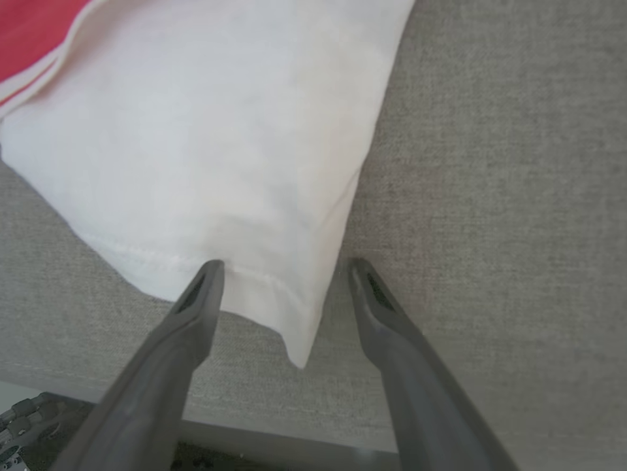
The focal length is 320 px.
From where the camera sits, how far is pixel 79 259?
4.69 inches

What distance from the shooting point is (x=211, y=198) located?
98 mm

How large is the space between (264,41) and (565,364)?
0.420 feet

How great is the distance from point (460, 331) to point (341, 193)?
5.6 cm

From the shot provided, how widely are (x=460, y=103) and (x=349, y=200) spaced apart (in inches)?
1.56

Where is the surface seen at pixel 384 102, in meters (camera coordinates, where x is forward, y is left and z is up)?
(0.091, -0.020, 0.038)

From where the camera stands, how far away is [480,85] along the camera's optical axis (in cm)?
8.7

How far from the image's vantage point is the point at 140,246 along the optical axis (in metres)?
0.105

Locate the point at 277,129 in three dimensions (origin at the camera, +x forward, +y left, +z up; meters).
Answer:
(0.090, 0.010, 0.030)

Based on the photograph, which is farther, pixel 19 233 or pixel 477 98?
pixel 19 233

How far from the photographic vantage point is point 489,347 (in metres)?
0.099

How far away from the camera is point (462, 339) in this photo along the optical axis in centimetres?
10.1

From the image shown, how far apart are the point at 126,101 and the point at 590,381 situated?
166 millimetres

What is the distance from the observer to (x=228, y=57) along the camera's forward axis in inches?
3.59

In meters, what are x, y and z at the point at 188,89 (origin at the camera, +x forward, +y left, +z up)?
(0.095, 0.038, 0.044)

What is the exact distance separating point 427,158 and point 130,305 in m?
0.117

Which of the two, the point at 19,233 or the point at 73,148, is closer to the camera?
the point at 73,148

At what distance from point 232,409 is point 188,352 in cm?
6.3

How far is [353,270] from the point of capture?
98mm

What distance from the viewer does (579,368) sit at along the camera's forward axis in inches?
3.79
